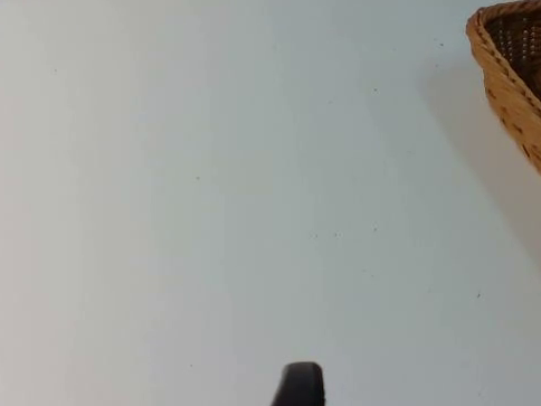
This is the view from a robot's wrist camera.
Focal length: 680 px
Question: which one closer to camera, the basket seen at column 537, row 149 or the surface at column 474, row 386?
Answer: The surface at column 474, row 386 is the nearer one.

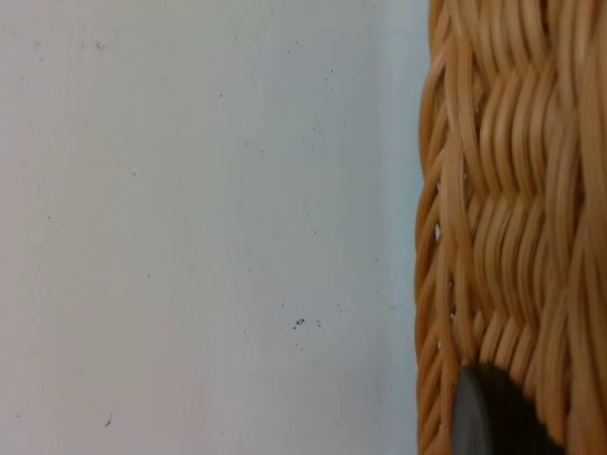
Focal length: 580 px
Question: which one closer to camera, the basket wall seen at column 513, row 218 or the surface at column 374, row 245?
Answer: The basket wall seen at column 513, row 218 is the nearer one.

